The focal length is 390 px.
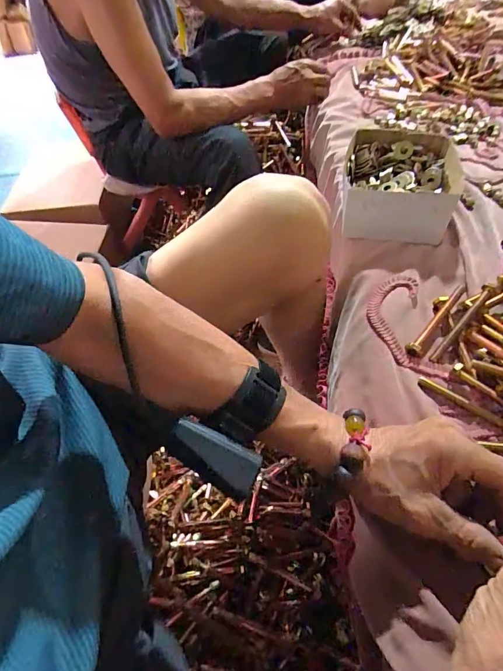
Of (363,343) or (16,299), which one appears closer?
(16,299)

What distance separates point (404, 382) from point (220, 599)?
40.8cm

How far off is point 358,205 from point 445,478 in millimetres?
336

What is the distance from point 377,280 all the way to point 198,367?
27.7 cm

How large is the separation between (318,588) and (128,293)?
1.677 feet

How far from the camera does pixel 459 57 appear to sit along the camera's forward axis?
84.3cm

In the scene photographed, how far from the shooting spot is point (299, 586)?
0.558 m

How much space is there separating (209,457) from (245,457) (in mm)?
26

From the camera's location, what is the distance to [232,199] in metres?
0.381

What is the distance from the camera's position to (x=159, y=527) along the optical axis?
595 mm

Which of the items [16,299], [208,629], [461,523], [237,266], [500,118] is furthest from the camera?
[500,118]

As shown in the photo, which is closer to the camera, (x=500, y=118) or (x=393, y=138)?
(x=393, y=138)

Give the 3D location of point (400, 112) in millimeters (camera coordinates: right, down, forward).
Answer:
(287, -429, 760)

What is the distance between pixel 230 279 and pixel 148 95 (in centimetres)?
62.7

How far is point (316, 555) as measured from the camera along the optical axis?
59.6 centimetres

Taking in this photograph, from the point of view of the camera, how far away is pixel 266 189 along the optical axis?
367 mm

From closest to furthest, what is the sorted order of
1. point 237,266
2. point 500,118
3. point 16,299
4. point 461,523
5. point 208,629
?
1. point 16,299
2. point 461,523
3. point 237,266
4. point 208,629
5. point 500,118

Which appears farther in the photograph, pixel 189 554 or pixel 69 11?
pixel 69 11

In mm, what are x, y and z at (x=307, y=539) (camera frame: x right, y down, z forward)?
(87, 316, 612)

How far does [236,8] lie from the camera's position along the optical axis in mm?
1035

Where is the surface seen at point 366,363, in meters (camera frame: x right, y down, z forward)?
(0.120, 0.029, 0.410)

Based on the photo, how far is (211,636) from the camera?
1.734 ft

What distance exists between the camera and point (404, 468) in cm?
28.6
